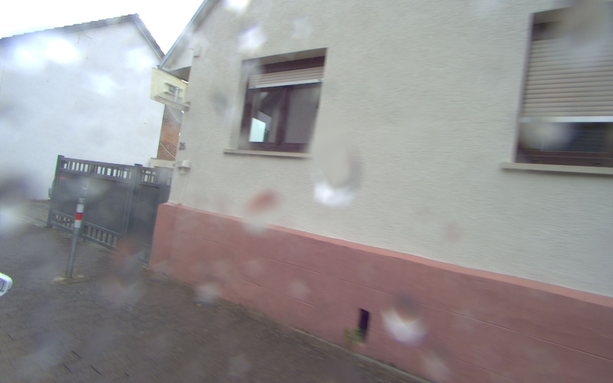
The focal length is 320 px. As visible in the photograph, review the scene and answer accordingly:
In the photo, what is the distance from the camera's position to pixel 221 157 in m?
4.71

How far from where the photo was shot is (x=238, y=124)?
15.7 ft

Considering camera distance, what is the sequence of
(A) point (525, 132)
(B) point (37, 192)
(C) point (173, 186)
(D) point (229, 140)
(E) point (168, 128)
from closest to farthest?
(A) point (525, 132) → (D) point (229, 140) → (C) point (173, 186) → (B) point (37, 192) → (E) point (168, 128)

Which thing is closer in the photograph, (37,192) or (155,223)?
(155,223)

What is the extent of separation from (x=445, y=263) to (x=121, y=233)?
5.57 m

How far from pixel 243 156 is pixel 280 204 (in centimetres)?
95

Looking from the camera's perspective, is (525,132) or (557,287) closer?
(557,287)

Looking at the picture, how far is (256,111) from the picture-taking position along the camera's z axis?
5.03 meters

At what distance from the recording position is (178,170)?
51.0ft

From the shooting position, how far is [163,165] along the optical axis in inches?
633

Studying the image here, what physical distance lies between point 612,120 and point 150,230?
603 centimetres

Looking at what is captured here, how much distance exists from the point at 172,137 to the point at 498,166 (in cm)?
2008

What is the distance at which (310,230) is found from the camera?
3.75 m

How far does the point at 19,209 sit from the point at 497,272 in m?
13.2

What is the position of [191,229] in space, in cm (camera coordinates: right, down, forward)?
(-175, 42, 476)

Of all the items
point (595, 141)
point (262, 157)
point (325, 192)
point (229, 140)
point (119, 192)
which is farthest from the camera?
point (119, 192)

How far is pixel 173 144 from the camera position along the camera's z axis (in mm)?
19921

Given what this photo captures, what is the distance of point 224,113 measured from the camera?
4794mm

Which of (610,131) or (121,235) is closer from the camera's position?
(610,131)

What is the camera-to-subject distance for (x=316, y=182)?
3.81m

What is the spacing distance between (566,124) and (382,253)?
1932 millimetres

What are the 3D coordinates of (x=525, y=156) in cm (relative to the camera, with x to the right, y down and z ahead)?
(197, -38, 285)

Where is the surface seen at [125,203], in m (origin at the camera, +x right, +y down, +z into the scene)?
(-3.43, 0.06, 5.93)
